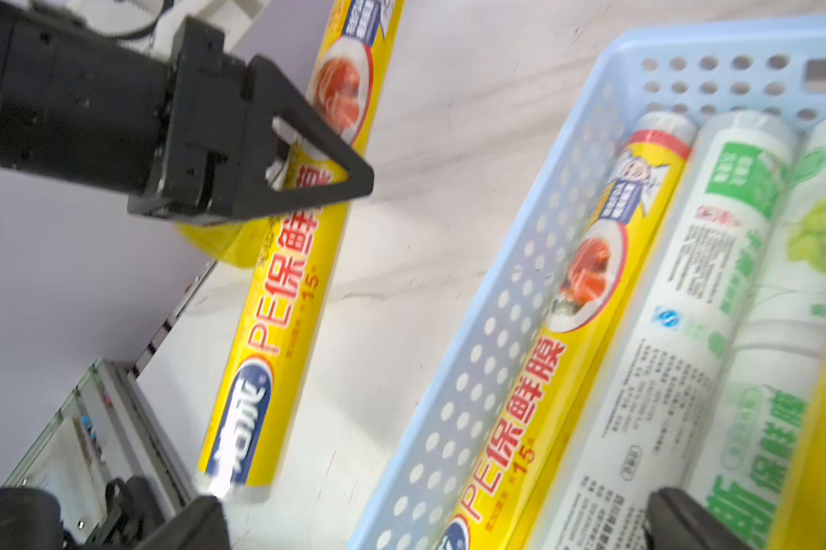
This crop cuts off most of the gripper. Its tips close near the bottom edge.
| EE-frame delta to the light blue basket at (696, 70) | right: 14.1 cm, up: 7.0 cm, forward: 19.7 cm |
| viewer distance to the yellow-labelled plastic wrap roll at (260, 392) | 21.2 cm |
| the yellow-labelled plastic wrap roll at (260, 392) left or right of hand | left |
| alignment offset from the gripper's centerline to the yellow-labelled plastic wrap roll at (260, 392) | left: 8.5 cm, down: 5.7 cm |
